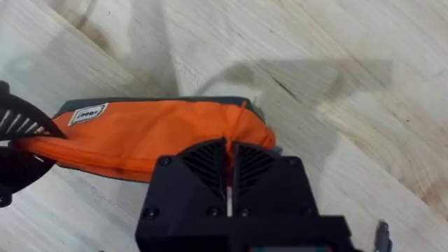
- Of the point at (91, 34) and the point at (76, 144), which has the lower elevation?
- the point at (91, 34)
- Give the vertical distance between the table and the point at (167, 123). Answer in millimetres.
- 68 mm
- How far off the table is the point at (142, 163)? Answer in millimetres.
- 99 mm
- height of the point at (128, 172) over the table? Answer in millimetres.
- 98 mm
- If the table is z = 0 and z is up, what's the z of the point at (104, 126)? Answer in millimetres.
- 69 mm
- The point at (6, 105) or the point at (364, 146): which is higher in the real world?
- the point at (6, 105)
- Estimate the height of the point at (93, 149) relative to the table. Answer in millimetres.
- 92 mm
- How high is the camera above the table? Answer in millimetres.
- 270 mm
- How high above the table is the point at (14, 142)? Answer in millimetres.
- 92 mm
